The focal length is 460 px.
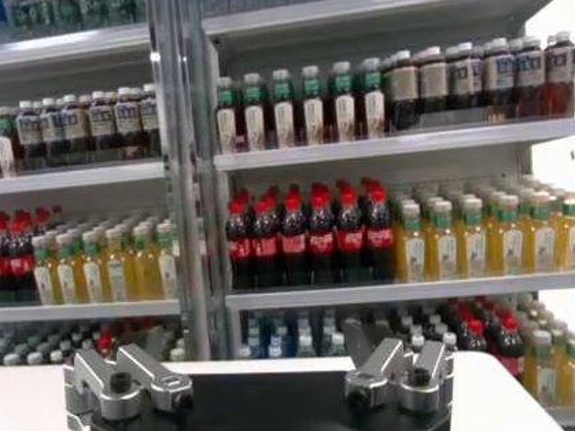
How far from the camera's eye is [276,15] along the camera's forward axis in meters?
1.091

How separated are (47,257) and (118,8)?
2.256ft

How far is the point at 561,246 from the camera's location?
1119mm

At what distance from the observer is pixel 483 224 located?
1.152 metres

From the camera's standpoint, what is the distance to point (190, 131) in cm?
103.1

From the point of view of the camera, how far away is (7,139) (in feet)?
3.846

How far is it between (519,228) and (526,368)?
347mm

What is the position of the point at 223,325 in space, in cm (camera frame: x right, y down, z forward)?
(-16.7, 28.3, 114.5)

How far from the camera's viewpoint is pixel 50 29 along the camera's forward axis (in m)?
1.183

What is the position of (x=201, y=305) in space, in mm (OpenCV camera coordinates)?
(-209, 215, 1068)

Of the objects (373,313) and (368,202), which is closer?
(368,202)

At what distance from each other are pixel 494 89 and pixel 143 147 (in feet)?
2.870

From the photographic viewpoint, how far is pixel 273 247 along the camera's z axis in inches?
45.47

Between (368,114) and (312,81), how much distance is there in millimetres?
160

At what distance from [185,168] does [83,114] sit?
37.2 cm

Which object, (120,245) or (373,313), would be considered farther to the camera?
(373,313)

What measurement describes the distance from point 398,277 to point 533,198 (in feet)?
1.176

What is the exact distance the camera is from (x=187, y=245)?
1.051 m

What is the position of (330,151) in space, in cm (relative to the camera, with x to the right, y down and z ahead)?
(9.8, -15.1, 110.8)

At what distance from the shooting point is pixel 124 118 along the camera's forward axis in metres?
1.163
